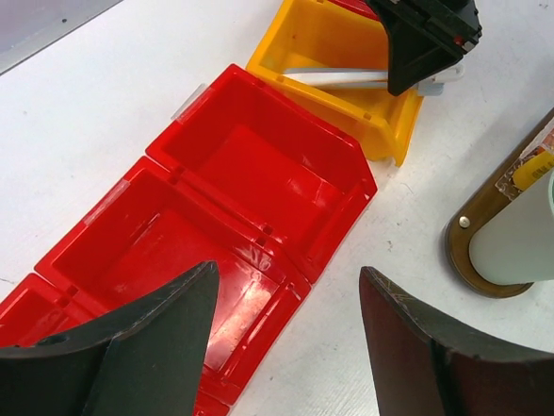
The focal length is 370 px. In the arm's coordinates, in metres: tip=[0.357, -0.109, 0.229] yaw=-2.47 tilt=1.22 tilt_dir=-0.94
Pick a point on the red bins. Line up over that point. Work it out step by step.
Red bins: pixel (254, 189)
Spot straight below the gripper: (272, 318)
Error right in the picture ≈ -0.023 m
Error up in the picture ≈ 0.135 m
Picture right, in the arm's axes = (cos(yaw), sin(yaw)) = (cos(-2.47), sin(-2.47)) = (-0.783, -0.622)
Picture up, in the arm's axes = (-sin(yaw), cos(yaw)) = (0.622, -0.783)
Move = error right × picture right + error up × picture up = -0.023 × (-0.783, -0.622) + 0.135 × (0.622, -0.783) = (0.102, -0.091) m
Target = tip + move = (0.357, -0.109) + (0.102, -0.091) = (0.459, -0.200) m
Length of the move = √(0.102² + (-0.091)²) = 0.137 m
Lined up before moving (within 0.02 m)? 0.137 ≥ 0.02, so no
